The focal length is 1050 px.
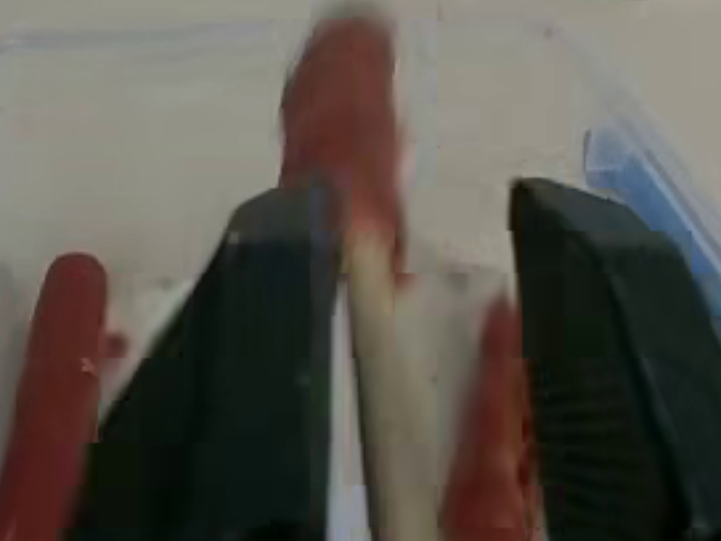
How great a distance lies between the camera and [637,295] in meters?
0.072

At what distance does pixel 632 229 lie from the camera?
82 millimetres

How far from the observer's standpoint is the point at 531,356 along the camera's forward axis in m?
0.088

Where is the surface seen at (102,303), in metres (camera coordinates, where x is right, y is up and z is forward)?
(-0.059, -0.007, 0.240)

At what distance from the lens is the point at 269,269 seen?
0.075 metres

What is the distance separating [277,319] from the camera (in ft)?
0.230

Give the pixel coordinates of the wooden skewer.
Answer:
[385,489]

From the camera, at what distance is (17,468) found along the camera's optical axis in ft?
0.654

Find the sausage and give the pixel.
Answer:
[340, 96]

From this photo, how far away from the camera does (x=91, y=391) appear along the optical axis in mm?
221

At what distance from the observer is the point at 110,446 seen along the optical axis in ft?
0.216
